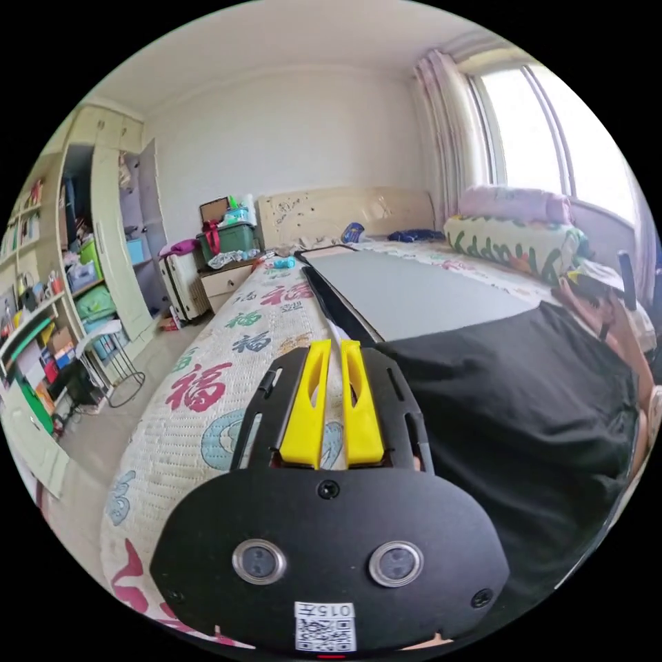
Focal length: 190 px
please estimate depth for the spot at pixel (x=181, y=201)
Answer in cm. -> Approximately 172 cm
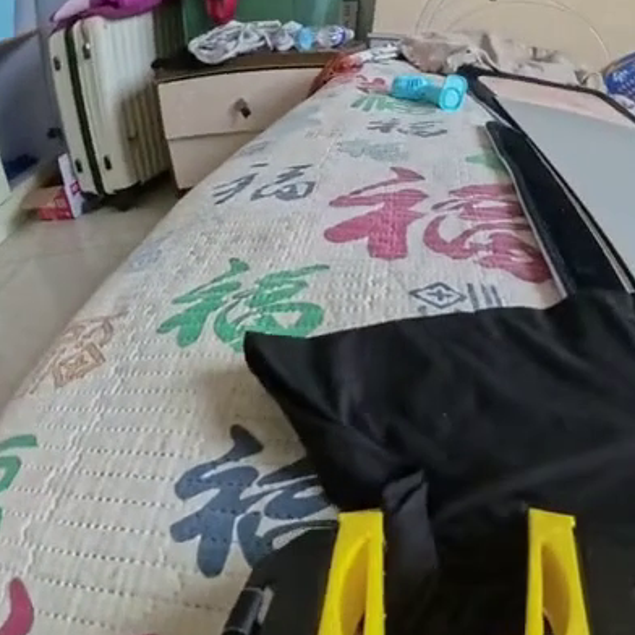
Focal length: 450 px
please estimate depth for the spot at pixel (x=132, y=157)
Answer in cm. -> Approximately 208 cm
